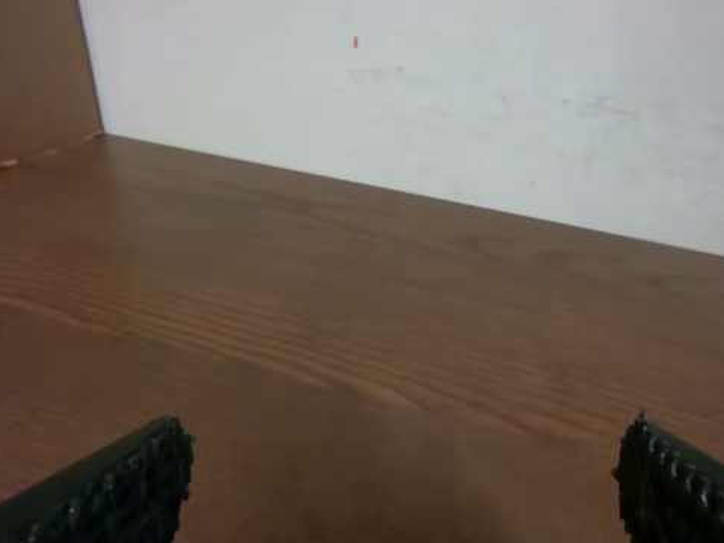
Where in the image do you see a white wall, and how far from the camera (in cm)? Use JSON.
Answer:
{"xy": [527, 91], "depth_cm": 52.4}

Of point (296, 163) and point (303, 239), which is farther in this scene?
point (296, 163)

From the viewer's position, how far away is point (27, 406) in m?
0.304

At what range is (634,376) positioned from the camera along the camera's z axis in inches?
14.09

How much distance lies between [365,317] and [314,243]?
0.413 feet

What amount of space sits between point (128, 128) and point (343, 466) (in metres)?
0.595

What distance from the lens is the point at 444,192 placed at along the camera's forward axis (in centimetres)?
60.8

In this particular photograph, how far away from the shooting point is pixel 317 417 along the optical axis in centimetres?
30.9

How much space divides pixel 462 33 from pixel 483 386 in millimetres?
381

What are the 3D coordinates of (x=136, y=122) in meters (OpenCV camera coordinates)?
(-0.300, -0.199, 0.685)

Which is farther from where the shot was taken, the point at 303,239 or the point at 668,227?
the point at 668,227

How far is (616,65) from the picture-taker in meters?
0.486

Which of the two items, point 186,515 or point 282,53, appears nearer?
point 186,515

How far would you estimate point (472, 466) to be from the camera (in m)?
0.283

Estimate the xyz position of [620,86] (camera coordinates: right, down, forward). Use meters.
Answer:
(0.274, -0.196, 0.494)

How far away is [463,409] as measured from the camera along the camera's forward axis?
32.0 cm

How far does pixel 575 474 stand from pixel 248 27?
565 millimetres

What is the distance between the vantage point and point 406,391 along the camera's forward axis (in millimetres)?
331
